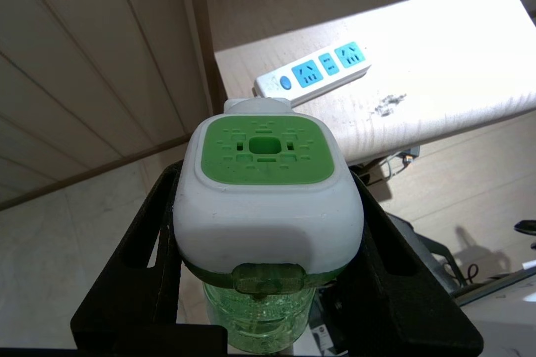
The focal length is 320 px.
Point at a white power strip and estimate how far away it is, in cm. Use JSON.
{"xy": [336, 65], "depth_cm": 43.9}
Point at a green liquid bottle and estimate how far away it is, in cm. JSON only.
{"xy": [254, 316], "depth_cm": 10.2}
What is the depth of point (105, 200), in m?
1.215
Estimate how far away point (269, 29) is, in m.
0.491
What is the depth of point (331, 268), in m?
0.081
